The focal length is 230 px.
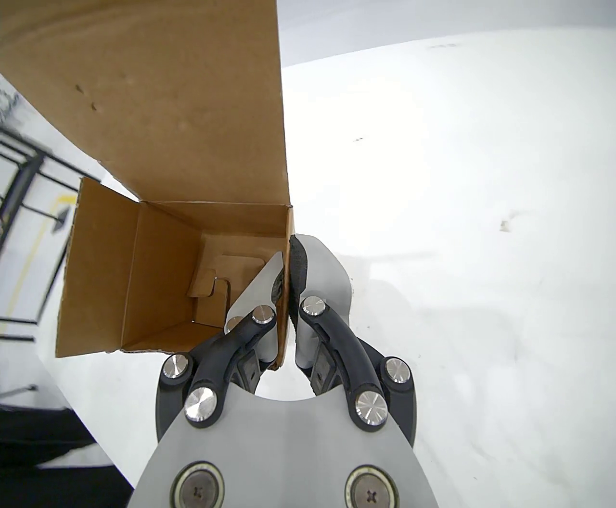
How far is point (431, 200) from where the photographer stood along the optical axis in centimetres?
19.9

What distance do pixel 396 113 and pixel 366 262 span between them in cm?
17.0

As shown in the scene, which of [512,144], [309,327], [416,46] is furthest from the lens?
[416,46]

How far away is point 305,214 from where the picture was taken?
25.2cm

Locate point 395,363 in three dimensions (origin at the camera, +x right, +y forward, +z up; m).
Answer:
(0.032, 0.070, -0.036)

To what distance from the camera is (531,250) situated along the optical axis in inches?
6.11

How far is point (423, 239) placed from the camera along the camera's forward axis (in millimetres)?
192

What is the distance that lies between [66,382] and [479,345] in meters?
0.55

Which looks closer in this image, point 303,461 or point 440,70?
point 303,461

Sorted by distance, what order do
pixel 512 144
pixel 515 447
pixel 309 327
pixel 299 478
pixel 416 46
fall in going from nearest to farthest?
pixel 299 478, pixel 309 327, pixel 515 447, pixel 512 144, pixel 416 46

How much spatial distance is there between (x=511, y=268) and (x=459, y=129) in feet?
0.45

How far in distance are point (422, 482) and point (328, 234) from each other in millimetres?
199

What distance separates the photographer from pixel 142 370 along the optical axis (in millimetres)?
283

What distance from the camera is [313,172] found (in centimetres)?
26.5

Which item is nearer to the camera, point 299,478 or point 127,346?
point 299,478

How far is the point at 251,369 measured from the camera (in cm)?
7.7

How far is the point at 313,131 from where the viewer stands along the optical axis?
284mm

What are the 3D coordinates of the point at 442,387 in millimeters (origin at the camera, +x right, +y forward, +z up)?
(107, 155, -101)

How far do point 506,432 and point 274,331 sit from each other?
7.08 inches

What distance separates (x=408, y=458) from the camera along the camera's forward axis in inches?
1.84

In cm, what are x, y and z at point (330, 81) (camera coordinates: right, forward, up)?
(5.0, 29.9, 22.2)

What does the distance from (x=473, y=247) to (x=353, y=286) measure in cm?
10.2
